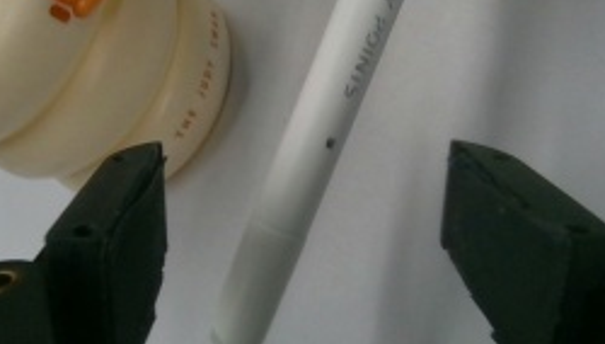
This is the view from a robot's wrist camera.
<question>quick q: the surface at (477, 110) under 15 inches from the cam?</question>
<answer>Yep</answer>
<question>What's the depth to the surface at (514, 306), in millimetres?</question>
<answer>82 millimetres</answer>
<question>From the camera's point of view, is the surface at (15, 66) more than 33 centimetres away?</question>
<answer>Nope</answer>
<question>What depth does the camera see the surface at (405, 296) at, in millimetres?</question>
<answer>157 millimetres</answer>
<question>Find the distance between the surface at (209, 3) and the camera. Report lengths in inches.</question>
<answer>8.0 inches</answer>
